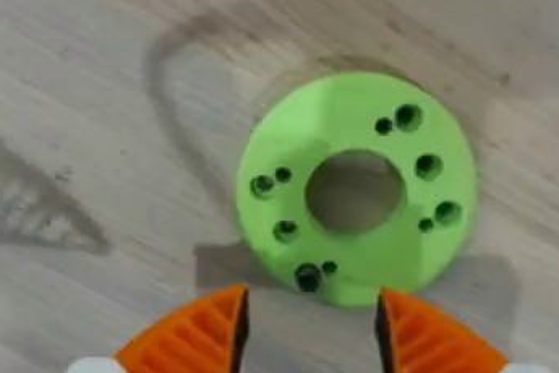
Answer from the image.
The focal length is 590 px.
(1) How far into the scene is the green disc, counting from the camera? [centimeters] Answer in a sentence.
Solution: I'd estimate 21.0 cm.
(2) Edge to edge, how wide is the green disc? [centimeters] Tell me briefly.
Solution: Close to 8.9 cm.
